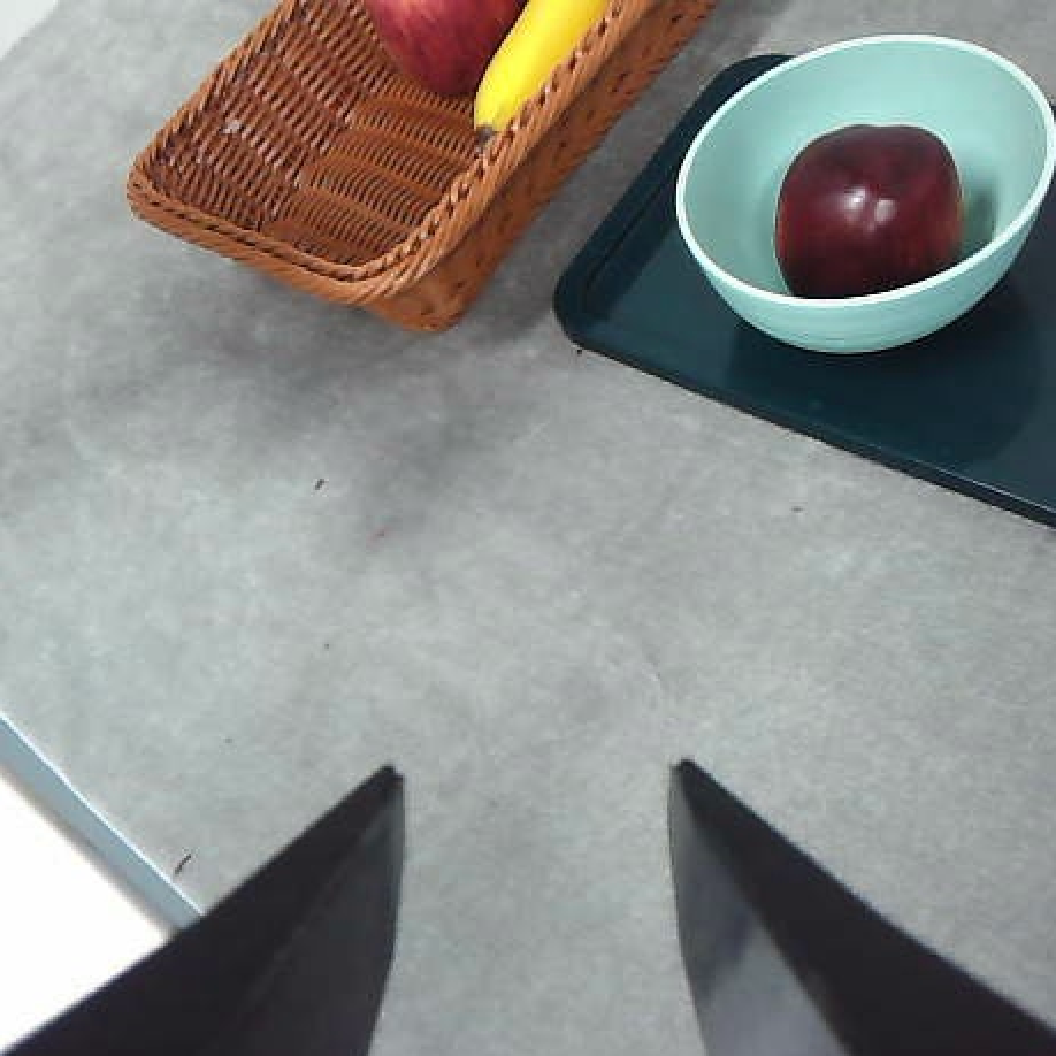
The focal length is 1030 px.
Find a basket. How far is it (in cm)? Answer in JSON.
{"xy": [353, 185], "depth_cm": 50.8}
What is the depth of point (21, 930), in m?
0.37
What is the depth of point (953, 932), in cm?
27.9
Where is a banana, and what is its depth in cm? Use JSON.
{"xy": [530, 51], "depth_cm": 43.8}
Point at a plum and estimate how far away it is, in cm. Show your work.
Pixel: (868, 208)
Endpoints: (776, 216), (959, 204)
Span in pixels = √((959 − 776)² + (216 − 204)²) = 183 px
Actual span ≈ 5.8 cm
Distance = focal length × actual span ÷ span in pixels = 1030 × 5.8 ÷ 183 = 32.6 cm
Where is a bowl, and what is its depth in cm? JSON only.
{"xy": [746, 251], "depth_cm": 38.6}
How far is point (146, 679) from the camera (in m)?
0.41
